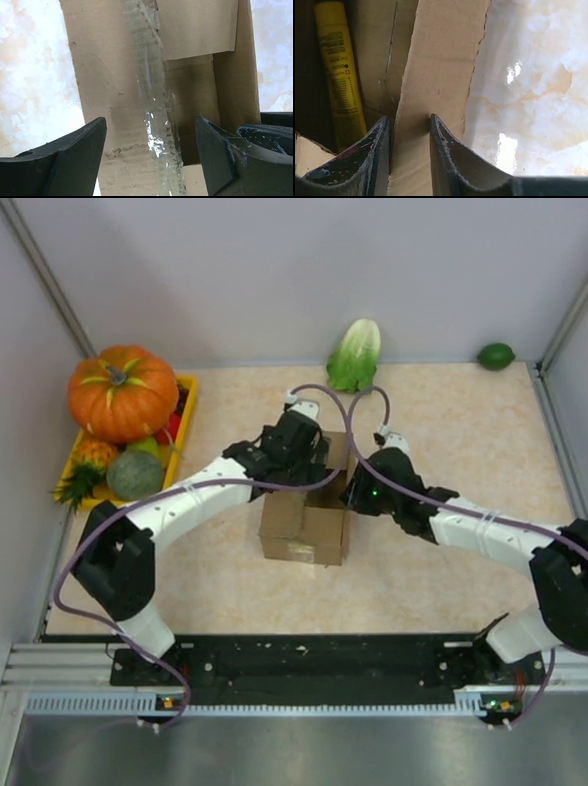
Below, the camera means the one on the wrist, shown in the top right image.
### How far does the yellow tube seen at (340, 77) sit from the gripper fingertips (centimeters)? Digits only.
9.7

